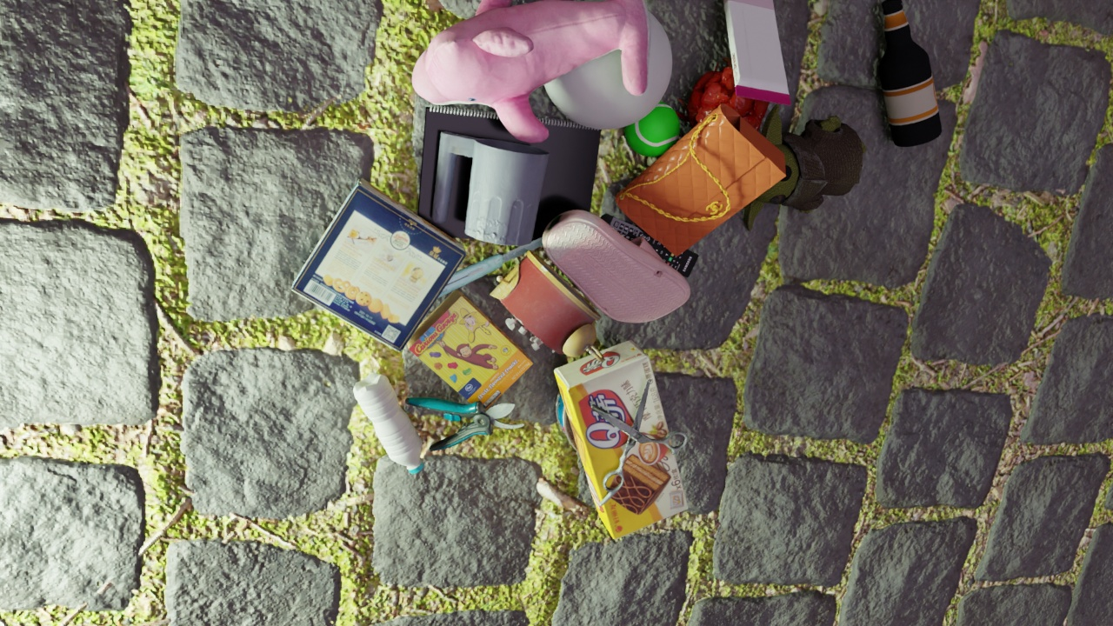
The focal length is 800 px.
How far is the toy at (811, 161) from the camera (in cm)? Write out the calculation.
Edge pixels: (745, 226), (856, 132)
True size across the line of sight ≈ 18.1 cm
Size in pixels = √((856 − 745)² + (226 − 132)²) = 145 px
Distance from the camera = focal length × true size / size in pixels = 800 × 18.1 / 145 = 99.9 cm
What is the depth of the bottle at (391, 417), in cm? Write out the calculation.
Edge pixels: (365, 377), (418, 471)
True size across the line of sight ≈ 13.2 cm
Size in pixels = √((418 − 365)² + (471 − 377)²) = 108 px
Distance from the camera = focal length × true size / size in pixels = 800 × 13.2 / 108 = 97.8 cm
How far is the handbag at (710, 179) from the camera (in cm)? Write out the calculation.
Edge pixels: (645, 232), (761, 133)
True size across the line of sight ≈ 17.8 cm
Size in pixels = √((761 − 645)² + (232 − 133)²) = 153 px
Distance from the camera = focal length × true size / size in pixels = 800 × 17.8 / 153 = 93.1 cm
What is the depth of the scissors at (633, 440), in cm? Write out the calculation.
Edge pixels: (603, 486), (686, 434)
True size across the line of sight ≈ 11.8 cm
Size in pixels = √((686 − 603)² + (486 − 434)²) = 98 px
Distance from the camera = focal length × true size / size in pixels = 800 × 11.8 / 98 = 96.3 cm
